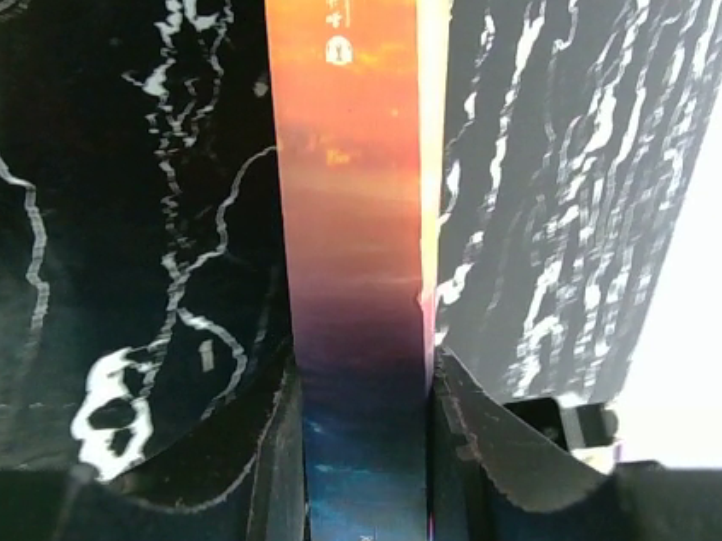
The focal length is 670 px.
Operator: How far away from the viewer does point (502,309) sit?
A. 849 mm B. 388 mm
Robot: B. 388 mm
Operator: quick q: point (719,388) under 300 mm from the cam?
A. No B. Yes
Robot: A. No
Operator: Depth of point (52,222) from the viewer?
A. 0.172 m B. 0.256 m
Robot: A. 0.172 m
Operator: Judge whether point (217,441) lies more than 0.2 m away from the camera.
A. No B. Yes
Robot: A. No
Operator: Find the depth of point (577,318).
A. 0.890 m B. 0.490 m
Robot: B. 0.490 m
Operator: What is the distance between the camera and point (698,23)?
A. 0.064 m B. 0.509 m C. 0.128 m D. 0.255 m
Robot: B. 0.509 m
